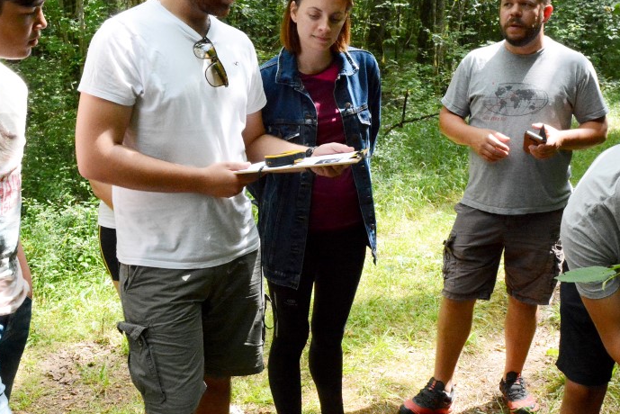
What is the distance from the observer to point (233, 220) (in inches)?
92.3

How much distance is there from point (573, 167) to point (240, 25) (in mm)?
6009

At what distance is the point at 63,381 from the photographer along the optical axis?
4.10 m

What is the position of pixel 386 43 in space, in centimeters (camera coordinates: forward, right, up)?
(1512, 166, 355)

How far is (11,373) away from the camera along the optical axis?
2.25 m

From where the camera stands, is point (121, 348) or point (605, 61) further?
point (605, 61)

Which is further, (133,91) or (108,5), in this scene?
(108,5)

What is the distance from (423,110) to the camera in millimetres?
10468

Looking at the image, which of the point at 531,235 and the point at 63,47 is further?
the point at 63,47

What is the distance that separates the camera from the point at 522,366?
12.0ft

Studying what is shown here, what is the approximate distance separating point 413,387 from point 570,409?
147cm

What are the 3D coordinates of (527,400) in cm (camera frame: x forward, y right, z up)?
(367, 113, -100)

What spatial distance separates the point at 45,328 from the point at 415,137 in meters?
5.96

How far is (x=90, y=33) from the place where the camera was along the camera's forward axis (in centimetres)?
857

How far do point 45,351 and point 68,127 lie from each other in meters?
3.93

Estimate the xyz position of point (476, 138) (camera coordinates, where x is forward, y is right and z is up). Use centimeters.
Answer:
(337, 80, 33)

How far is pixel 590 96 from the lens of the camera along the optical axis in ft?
11.2

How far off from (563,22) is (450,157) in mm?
7887

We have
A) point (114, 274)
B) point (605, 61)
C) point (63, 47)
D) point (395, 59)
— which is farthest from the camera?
point (605, 61)

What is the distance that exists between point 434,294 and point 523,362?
1.56 meters

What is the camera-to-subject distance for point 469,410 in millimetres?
3769

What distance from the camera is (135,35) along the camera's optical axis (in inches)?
83.6

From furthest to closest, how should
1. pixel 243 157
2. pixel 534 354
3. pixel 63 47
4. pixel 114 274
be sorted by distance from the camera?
pixel 63 47 > pixel 534 354 > pixel 114 274 > pixel 243 157
